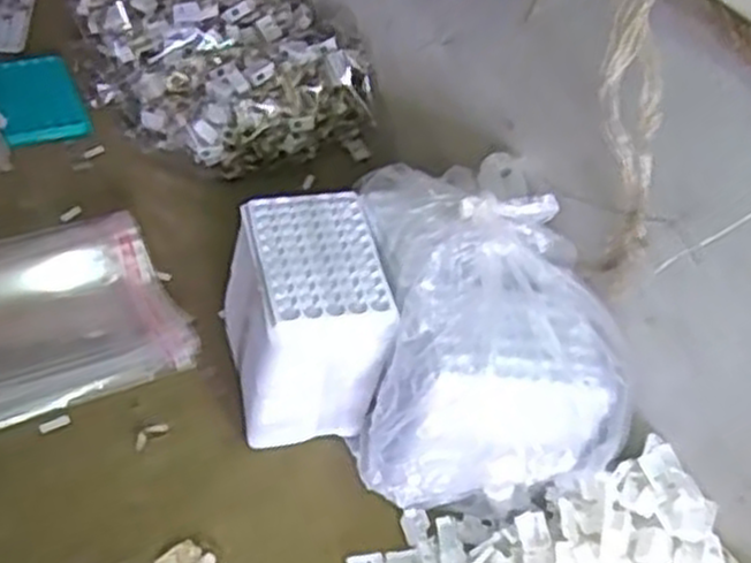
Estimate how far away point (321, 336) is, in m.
0.66
